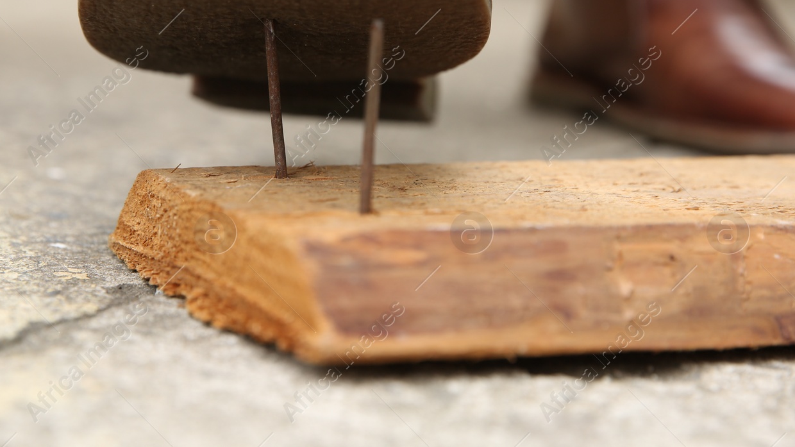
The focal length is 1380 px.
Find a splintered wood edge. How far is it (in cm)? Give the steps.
Location: (201, 270)
Edges: (125, 204), (302, 352)
Apparent size = √((302 - 125)² + (352 - 204)²) = 231 px
Real size ≈ 6.2 cm
Depth = focal length × real size / apparent size = 1380 × 6.2 / 231 = 37.0 cm
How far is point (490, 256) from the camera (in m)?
0.34
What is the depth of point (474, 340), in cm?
33.9
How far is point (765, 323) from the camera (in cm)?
35.7
